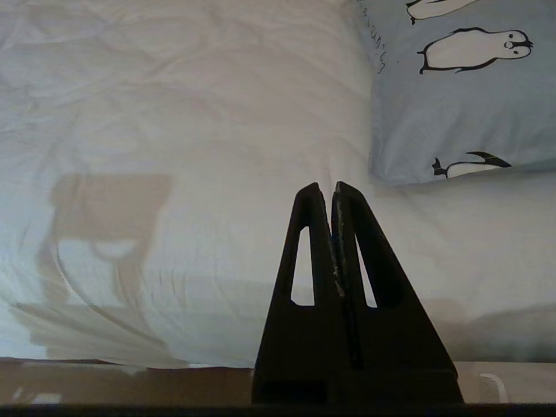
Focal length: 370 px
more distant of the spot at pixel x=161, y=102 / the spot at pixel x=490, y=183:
spot at pixel x=161, y=102
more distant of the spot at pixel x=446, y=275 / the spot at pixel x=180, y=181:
spot at pixel x=180, y=181
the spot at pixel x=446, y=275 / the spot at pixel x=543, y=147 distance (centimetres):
17.7
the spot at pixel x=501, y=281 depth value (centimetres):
37.9
